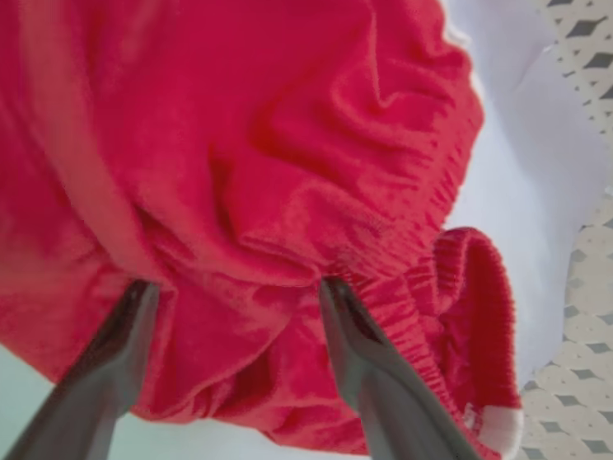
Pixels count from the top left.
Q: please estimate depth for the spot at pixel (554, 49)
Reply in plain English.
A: The camera is 15.1 cm from the spot at pixel (554, 49).
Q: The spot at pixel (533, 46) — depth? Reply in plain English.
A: The spot at pixel (533, 46) sits about 15.4 cm away.
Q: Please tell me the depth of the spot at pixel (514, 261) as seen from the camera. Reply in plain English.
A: Close to 19.1 cm.
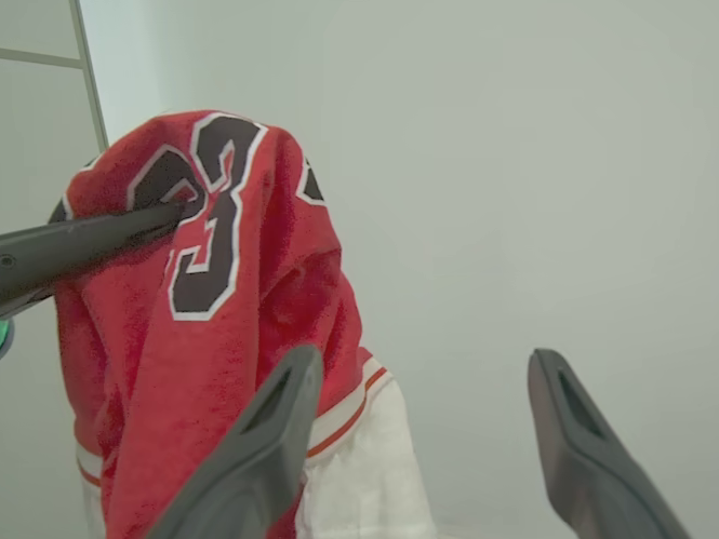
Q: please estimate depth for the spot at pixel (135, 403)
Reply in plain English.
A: The camera is 18.1 cm from the spot at pixel (135, 403).
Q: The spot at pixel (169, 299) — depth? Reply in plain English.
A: The spot at pixel (169, 299) sits about 19.2 cm away.
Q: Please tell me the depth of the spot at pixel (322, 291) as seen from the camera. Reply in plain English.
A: Close to 21.0 cm.
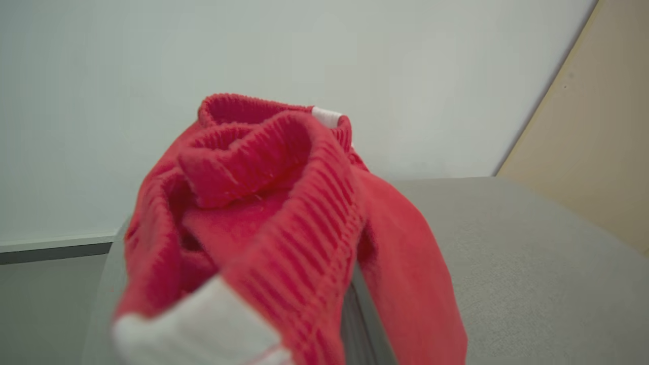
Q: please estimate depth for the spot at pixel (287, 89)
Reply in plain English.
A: The camera is 57.7 cm from the spot at pixel (287, 89).
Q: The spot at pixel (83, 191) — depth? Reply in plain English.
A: The spot at pixel (83, 191) sits about 53.4 cm away.
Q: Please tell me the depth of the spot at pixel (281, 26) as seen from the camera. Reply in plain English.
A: Close to 50.1 cm.
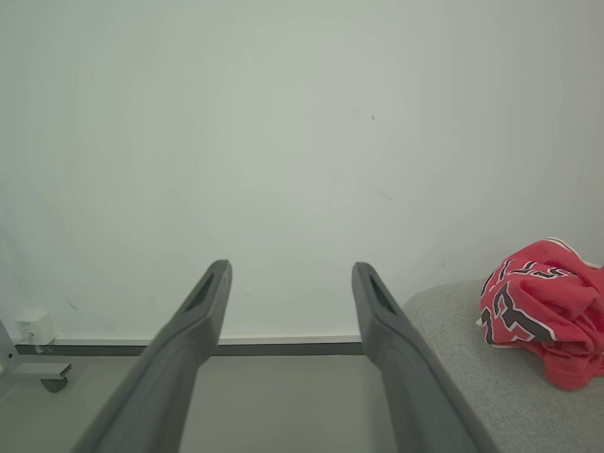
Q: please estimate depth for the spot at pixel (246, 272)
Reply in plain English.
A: The camera is 77.2 cm from the spot at pixel (246, 272).
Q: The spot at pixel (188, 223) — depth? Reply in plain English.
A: The spot at pixel (188, 223) sits about 74.8 cm away.
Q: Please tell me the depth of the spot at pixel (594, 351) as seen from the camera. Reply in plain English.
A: Close to 24.9 cm.
